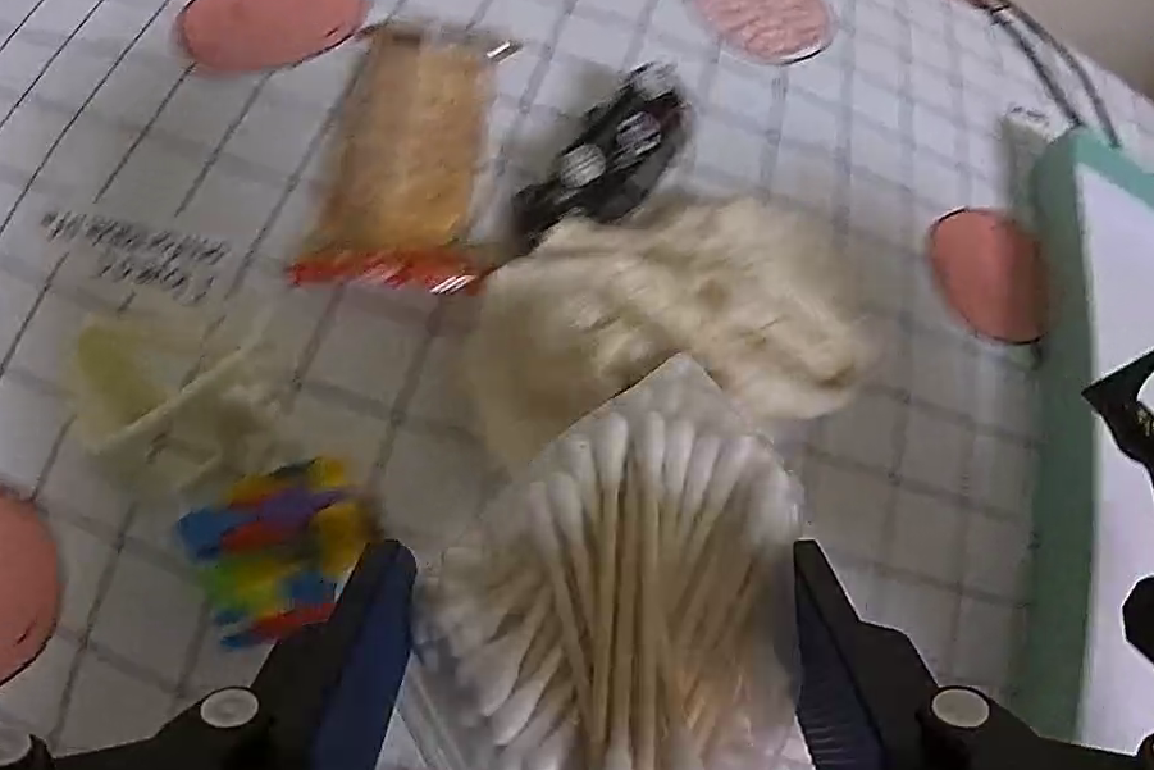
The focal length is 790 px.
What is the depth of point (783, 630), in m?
0.110
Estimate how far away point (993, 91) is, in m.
0.329
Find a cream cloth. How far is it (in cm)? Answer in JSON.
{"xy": [693, 297], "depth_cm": 19.1}
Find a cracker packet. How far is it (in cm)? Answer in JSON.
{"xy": [405, 156], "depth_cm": 21.0}
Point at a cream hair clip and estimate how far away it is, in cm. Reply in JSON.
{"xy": [168, 391], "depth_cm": 14.4}
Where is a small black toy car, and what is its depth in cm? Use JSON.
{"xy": [610, 149], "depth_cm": 21.7}
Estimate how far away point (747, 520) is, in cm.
11.7
